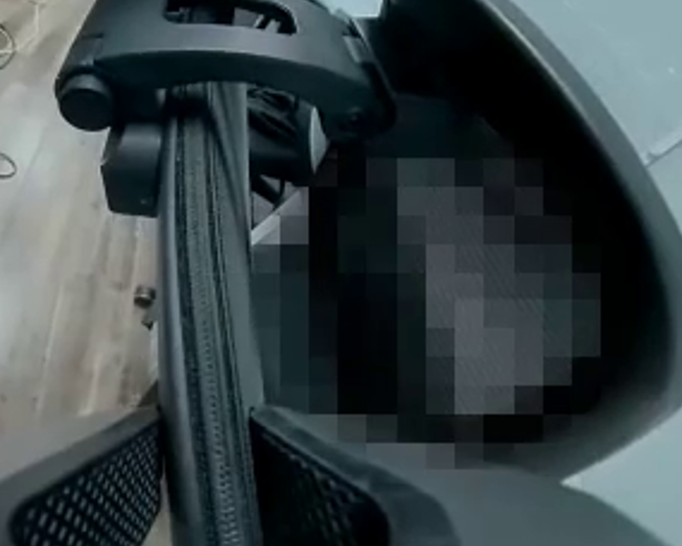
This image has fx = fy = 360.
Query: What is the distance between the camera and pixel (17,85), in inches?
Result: 30.1 inches.
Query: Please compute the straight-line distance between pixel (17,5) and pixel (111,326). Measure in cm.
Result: 141.6 centimetres.
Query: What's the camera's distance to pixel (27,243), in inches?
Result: 26.7 inches.
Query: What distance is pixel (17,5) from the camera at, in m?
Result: 0.837 metres.
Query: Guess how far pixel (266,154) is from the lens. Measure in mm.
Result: 824 millimetres.
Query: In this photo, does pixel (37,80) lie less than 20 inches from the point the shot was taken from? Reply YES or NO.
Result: NO.
